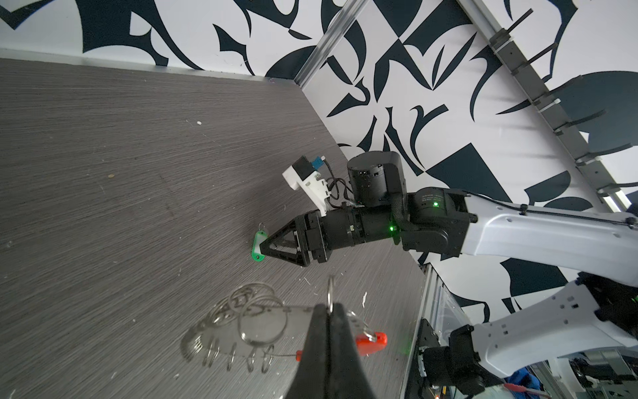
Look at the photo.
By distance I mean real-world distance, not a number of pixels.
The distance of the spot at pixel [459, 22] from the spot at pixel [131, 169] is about 719 mm.
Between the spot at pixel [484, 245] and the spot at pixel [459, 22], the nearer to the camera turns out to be the spot at pixel [484, 245].
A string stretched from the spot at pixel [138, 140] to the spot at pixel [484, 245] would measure 488 mm.
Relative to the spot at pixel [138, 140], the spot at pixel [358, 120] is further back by 407 mm.
